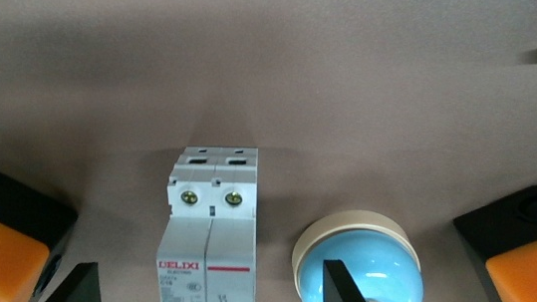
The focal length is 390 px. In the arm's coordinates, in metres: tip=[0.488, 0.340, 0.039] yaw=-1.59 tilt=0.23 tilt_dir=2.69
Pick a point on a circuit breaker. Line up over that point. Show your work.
Circuit breaker: at (206, 256)
Going straight down, the gripper lands at: (211, 268)
Gap right in the image: about 0.003 m
Gap up in the image: about 0.022 m
Image right, in the arm's axes = (cos(yaw), sin(yaw)) = (cos(-1.59), sin(-1.59)) = (-0.019, -1.000)
Image up, in the arm's axes = (-sin(yaw), cos(yaw)) = (1.000, -0.019)
Move = gap right * image right + gap up * image up = 0.003 * (-0.019, -1.000) + 0.022 * (1.000, -0.019) = (0.022, -0.003) m
Target = tip + move = (0.488, 0.340) + (0.022, -0.003) = (0.510, 0.337) m
Distance to move = sqrt(0.022^2 + (-0.003)^2) = 0.022 m
Lined up before moving (within 0.02 m)? 0.022 >= 0.02, so no
